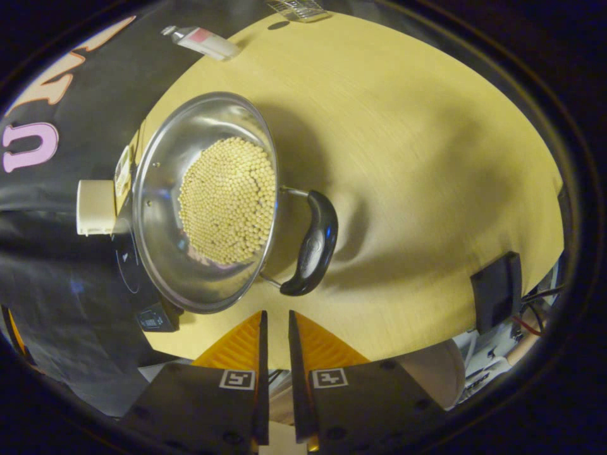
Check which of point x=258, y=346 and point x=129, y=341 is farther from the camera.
point x=129, y=341
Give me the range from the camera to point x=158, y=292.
28.1 cm
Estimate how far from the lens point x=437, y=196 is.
15.3 cm
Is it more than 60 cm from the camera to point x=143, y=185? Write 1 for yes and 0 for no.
0
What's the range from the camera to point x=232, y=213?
24.2 cm
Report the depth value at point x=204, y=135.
23.2 cm
